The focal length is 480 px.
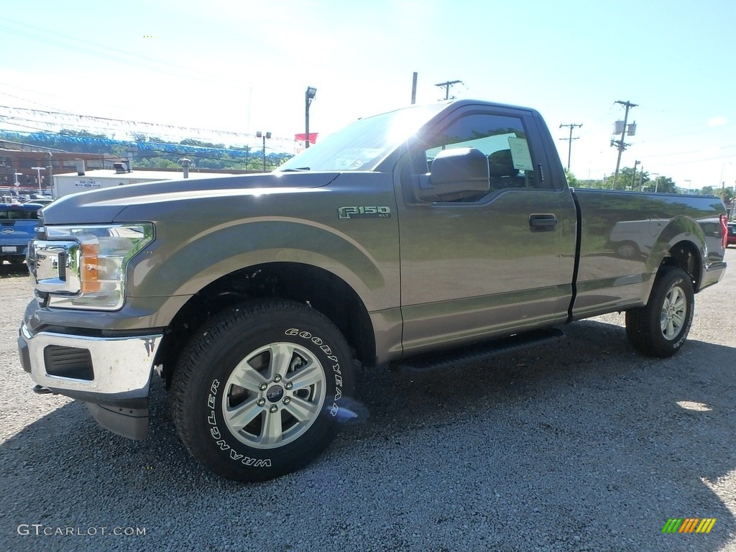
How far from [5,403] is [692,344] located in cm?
627

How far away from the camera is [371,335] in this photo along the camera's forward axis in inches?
107

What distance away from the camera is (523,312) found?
3348 mm

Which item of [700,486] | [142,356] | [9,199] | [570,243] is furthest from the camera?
[9,199]

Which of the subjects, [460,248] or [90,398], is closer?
[90,398]

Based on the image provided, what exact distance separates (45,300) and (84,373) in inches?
17.4

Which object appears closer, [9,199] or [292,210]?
[292,210]

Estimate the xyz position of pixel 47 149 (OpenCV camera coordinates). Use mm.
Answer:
(-28995, -11422, 43344)

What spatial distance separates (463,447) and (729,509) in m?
1.27

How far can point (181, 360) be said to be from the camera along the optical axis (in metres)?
2.23

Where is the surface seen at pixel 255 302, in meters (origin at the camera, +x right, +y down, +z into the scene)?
(-0.56, 0.14, 2.40)

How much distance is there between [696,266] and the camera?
15.7 ft

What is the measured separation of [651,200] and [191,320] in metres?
3.85

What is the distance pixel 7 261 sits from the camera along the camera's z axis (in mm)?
13531

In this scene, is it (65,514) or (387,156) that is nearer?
(65,514)

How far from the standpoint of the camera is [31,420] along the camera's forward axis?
304cm

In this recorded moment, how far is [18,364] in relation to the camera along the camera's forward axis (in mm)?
4070

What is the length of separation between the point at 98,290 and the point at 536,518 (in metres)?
2.19

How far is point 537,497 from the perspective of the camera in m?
2.32

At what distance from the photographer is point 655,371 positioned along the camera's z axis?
13.8 feet

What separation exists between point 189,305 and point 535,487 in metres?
1.99

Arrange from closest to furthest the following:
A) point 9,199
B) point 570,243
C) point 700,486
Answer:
point 700,486 → point 570,243 → point 9,199

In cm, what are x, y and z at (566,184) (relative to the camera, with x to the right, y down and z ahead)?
(150, -69, 362)
